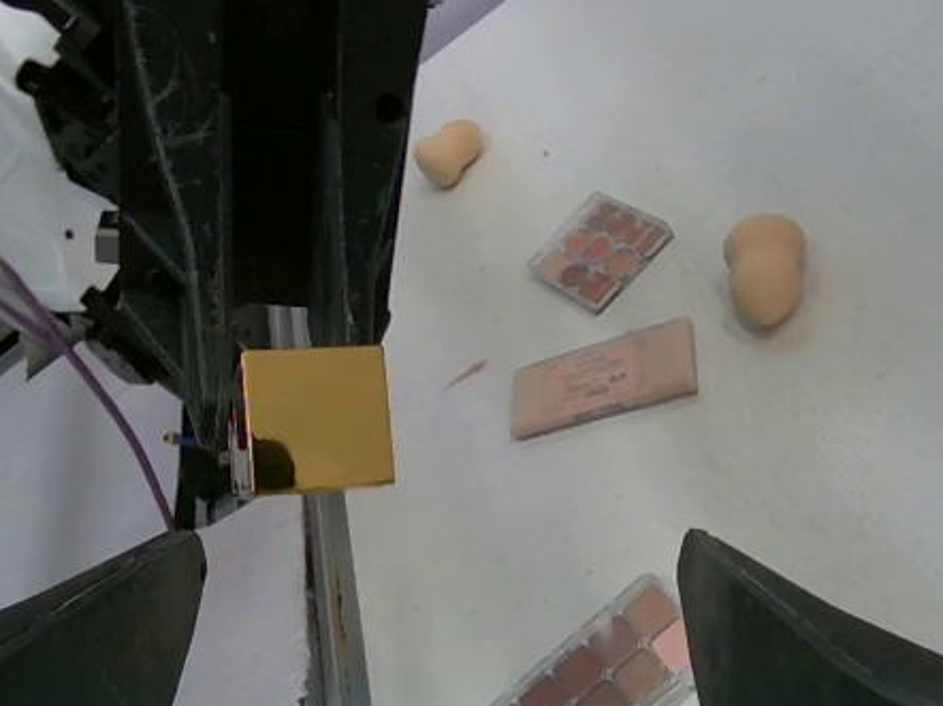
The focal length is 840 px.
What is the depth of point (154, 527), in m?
0.630
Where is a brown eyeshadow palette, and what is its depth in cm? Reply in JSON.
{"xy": [615, 677], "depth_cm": 36.6}
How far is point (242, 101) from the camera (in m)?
0.210
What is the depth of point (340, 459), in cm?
12.9
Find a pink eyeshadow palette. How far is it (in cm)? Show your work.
Location: (611, 239)
Edges: (561, 292), (636, 211)
Size in the image = √((636 - 561)² + (292 - 211)²) = 110 px
Actual size ≈ 6.8 cm
Distance from the camera = focal length · actual size / size in the image = 840 · 6.8 / 110 = 51.9 cm
